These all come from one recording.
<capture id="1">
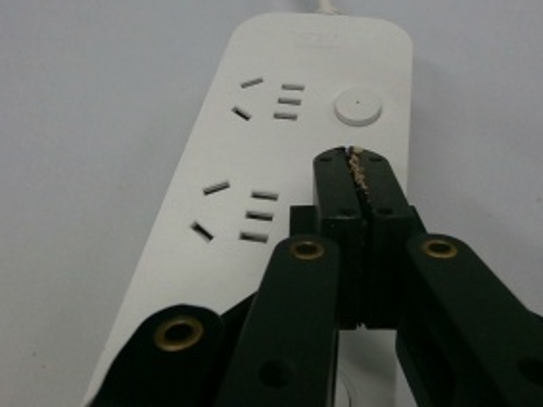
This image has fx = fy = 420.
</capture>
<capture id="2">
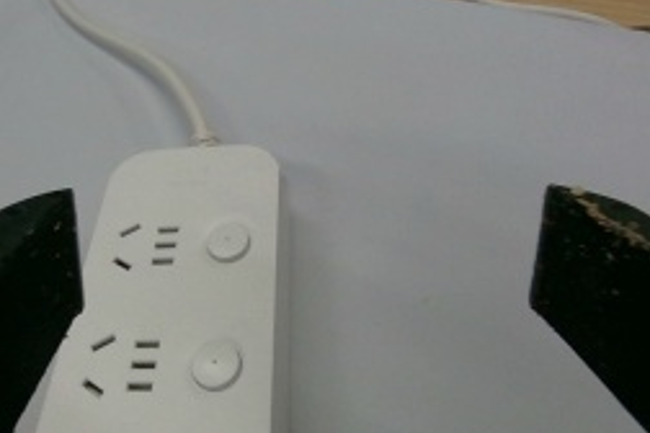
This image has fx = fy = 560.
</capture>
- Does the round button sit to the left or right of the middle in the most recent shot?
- left
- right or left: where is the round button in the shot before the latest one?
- right
